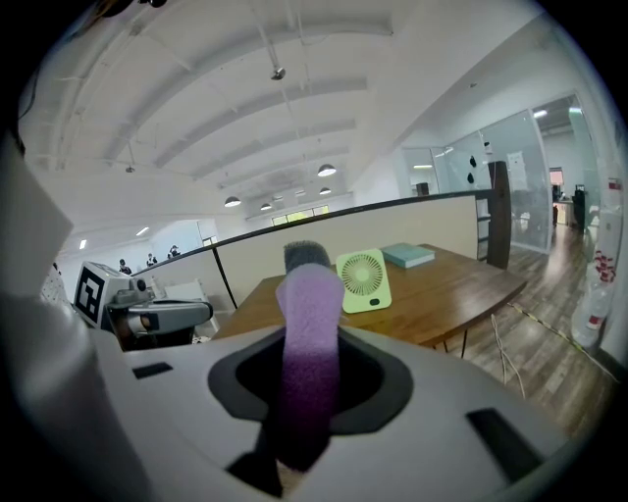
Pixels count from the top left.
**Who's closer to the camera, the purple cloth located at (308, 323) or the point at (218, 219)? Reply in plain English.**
Of the purple cloth located at (308, 323) and the point at (218, 219), the camera is closer to the purple cloth located at (308, 323).

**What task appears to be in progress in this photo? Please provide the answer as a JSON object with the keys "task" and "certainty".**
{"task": "handling a soft purple item near a wooden table", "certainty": "moderate"}

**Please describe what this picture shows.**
A wide-angle view of a bright office shows a fuzzy purple item in the foreground, with a light green fan and a teal book-like object on a wooden table behind it, next to a low partition.

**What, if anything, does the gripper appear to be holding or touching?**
Possibly a soft, fuzzy purple item

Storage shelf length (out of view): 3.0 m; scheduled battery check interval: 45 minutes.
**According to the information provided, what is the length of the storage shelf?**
The storage shelf is stated to be 3.0 m long.

